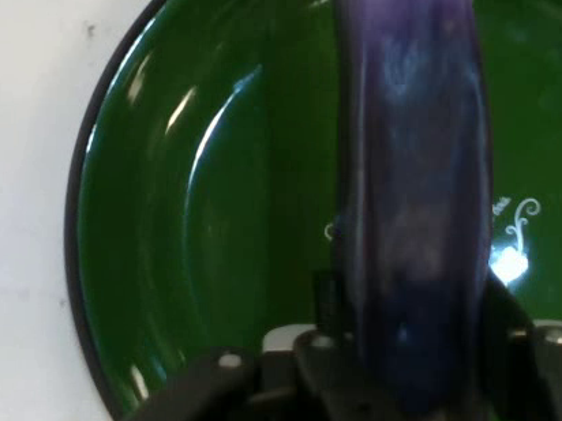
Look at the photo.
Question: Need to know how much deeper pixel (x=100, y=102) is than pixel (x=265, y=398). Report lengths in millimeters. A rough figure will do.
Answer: 121 mm.

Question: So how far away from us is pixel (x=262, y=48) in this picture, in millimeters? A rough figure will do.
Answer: 279 mm.

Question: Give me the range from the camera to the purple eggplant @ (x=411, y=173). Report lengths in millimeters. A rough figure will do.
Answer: 157 mm.

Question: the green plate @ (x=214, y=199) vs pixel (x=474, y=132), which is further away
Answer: The green plate @ (x=214, y=199).

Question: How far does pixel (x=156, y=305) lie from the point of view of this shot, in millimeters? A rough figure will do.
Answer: 267 mm.

